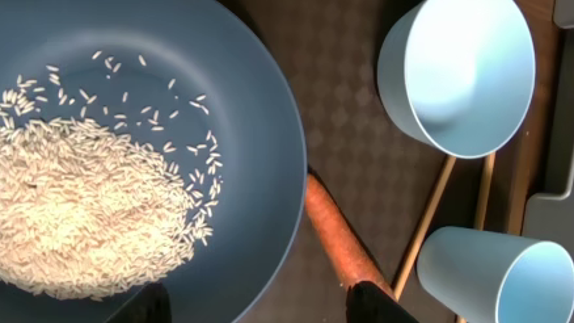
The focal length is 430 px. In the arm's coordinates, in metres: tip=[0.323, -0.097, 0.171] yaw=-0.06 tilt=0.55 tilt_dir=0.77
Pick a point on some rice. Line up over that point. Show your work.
Rice: pixel (75, 205)
Going straight down, the gripper lands at: (147, 194)
Error right in the image ≈ -0.039 m
Error up in the image ≈ -0.004 m
Image right, in the arm's axes = (cos(yaw), sin(yaw)) = (cos(-0.06), sin(-0.06)) = (0.998, -0.060)
Image up, in the arm's axes = (-sin(yaw), cos(yaw)) = (0.060, 0.998)
Move = error right × image right + error up × image up = -0.039 × (0.998, -0.060) + (-0.004) × (0.060, 0.998) = (-0.039, -0.002) m
Target = tip + move = (0.323, -0.097) + (-0.039, -0.002) = (0.284, -0.099) m
Distance to move = √((-0.039)² + (-0.002)²) = 0.039 m
Lined up to begin with (within 0.02 m)? 0.039 ≥ 0.02, so no
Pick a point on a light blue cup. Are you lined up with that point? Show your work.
Light blue cup: pixel (456, 66)
Going straight down, the gripper lands at: (147, 194)
Error right in the image ≈ 0.234 m
Error up in the image ≈ 0.089 m
Image right, in the arm's axes = (cos(yaw), sin(yaw)) = (cos(-0.06), sin(-0.06)) = (0.998, -0.060)
Image up, in the arm's axes = (-sin(yaw), cos(yaw)) = (0.060, 0.998)
Move = error right × image right + error up × image up = 0.234 × (0.998, -0.060) + 0.089 × (0.060, 0.998) = (0.239, 0.075) m
Target = tip + move = (0.323, -0.097) + (0.239, 0.075) = (0.562, -0.022) m
Distance to move = √(0.239² + 0.075²) = 0.250 m
Lined up (within 0.02 m)? 0.250 ≥ 0.02, so no
